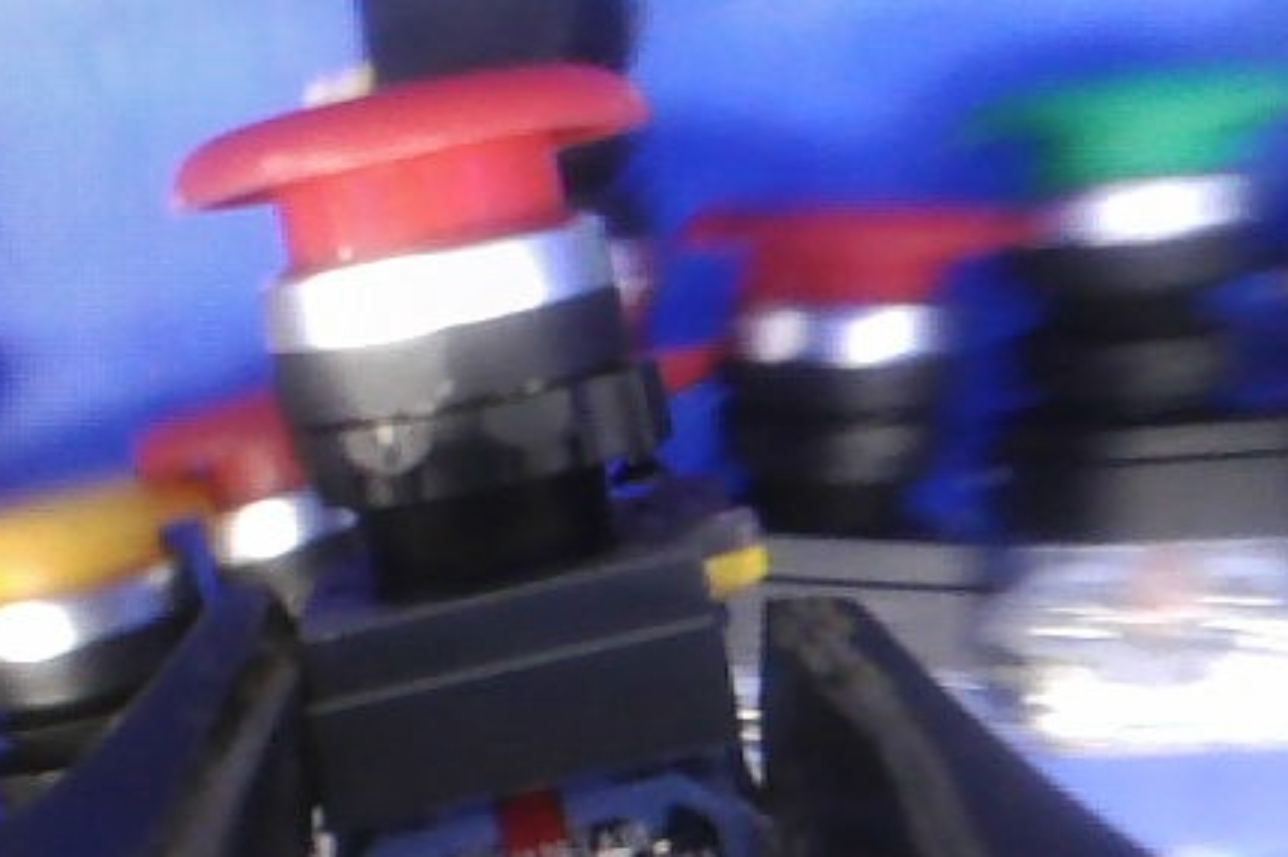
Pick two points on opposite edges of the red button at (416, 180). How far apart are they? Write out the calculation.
Physical size: about 1.2 cm
Opposite edges: (400, 88), (428, 247)
Size in the image = sqrt((428 - 400)^2 + (247 - 88)^2) = 161 px
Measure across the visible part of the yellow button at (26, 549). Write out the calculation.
Physical size: about 1.1 cm
Opposite edges: (16, 502), (38, 599)
Size in the image = sqrt((38 - 16)^2 + (599 - 502)^2) = 99 px
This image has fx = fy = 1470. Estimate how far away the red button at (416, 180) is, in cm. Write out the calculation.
Distance from the camera = focal length * physical size / size in the image = 1470 * 1.2 / 161 = 11.0 cm
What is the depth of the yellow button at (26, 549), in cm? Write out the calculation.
Distance from the camera = focal length * physical size / size in the image = 1470 * 1.1 / 99 = 16.3 cm
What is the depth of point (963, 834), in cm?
8.0
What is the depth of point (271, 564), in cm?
16.9
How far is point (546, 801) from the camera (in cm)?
11.1
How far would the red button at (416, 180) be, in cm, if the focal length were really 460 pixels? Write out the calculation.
Distance from the camera = focal length * physical size / size in the image = 460 * 1.2 / 161 = 3.4 cm
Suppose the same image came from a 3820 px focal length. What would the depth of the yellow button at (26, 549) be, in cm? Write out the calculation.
Distance from the camera = focal length * physical size / size in the image = 3820 * 1.1 / 99 = 42.4 cm
